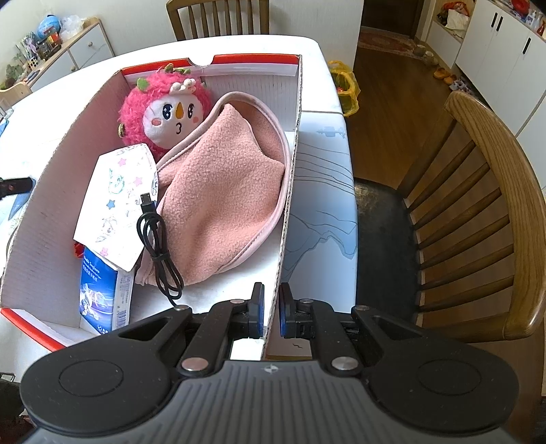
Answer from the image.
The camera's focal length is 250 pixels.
> What's the camera's distance to the surface at (71,318)?
a) 7.1 in
b) 3.4 in
a) 7.1 in
> What's the camera's distance to the surface at (408,87)?
a) 37.5 in
b) 58.2 in
b) 58.2 in
> What's the camera's distance to the surface at (122,177)?
a) 7.1 in
b) 15.1 in
a) 7.1 in
> What's the camera's distance to the surface at (83,299)?
a) 10.6 in
b) 7.0 in
b) 7.0 in
> What's the camera's distance to the surface at (92,152)?
a) 3.1 in
b) 5.0 in
c) 13.5 in
d) 8.2 in
d) 8.2 in
> What's the camera's distance to the surface at (207,188)?
a) 10.5 in
b) 4.6 in
c) 3.0 in
d) 6.9 in
d) 6.9 in
